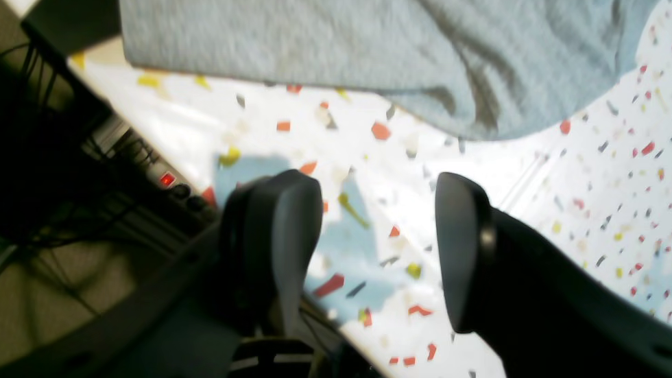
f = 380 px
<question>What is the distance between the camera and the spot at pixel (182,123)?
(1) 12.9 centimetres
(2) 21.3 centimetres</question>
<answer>(2) 21.3 centimetres</answer>
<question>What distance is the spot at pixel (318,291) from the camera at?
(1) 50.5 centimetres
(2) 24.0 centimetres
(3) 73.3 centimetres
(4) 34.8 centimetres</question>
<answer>(2) 24.0 centimetres</answer>
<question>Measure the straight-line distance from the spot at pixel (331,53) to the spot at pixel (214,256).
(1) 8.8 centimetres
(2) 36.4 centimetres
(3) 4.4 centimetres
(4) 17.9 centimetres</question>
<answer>(4) 17.9 centimetres</answer>
